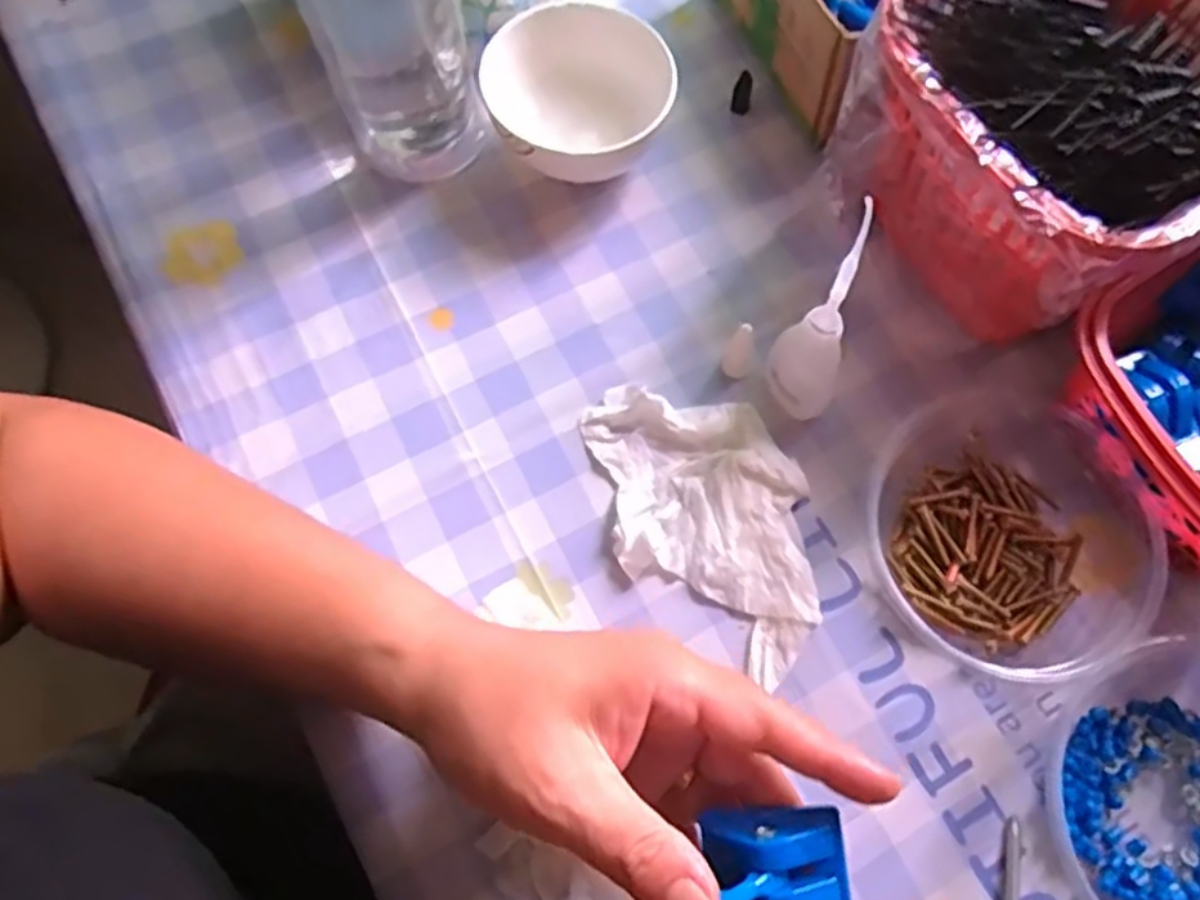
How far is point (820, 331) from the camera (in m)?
0.314
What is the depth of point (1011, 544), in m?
0.323
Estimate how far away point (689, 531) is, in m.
0.347
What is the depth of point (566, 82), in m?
0.380
